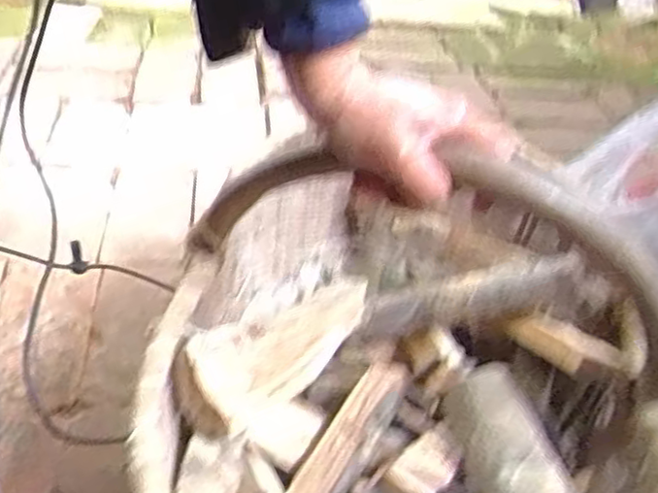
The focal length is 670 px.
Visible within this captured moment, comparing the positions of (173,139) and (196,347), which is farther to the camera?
(173,139)

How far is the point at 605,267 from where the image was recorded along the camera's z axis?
60.9 centimetres

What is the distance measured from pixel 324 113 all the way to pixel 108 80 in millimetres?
942

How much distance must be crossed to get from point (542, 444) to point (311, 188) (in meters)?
0.347

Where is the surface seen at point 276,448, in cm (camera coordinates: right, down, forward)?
(-4.4, 16.9, 55.0)

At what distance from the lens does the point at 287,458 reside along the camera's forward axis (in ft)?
1.793

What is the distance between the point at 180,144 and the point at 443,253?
620 mm

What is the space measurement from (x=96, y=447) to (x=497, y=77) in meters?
1.190

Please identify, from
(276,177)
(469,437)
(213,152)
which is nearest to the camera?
(276,177)

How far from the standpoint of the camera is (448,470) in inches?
20.37

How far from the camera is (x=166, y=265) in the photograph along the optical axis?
2.772 feet

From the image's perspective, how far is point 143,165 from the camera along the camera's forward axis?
105.7 centimetres

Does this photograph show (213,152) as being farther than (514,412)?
Yes

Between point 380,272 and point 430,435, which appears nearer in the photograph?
point 430,435

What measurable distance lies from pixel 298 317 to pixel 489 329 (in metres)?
0.180

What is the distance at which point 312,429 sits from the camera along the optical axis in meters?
0.558

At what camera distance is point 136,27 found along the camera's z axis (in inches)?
58.67

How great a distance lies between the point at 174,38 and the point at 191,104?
0.287 m

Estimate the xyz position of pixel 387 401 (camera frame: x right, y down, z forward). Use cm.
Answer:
(4.9, 13.1, 56.2)

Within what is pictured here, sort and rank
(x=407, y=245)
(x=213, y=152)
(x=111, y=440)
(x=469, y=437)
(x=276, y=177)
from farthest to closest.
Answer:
(x=213, y=152), (x=407, y=245), (x=111, y=440), (x=469, y=437), (x=276, y=177)

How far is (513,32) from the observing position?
1.854 m

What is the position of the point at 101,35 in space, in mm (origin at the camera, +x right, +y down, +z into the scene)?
(-496, -458, 1447)

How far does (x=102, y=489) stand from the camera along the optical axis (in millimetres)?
588
